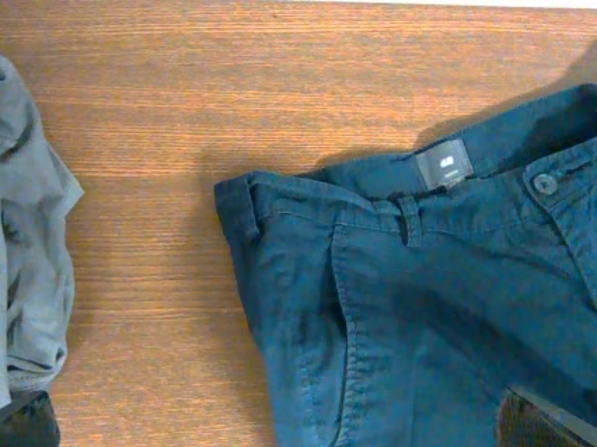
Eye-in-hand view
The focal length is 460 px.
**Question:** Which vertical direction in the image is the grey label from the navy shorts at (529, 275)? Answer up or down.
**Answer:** Up

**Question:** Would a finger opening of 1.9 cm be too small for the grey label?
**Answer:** Yes

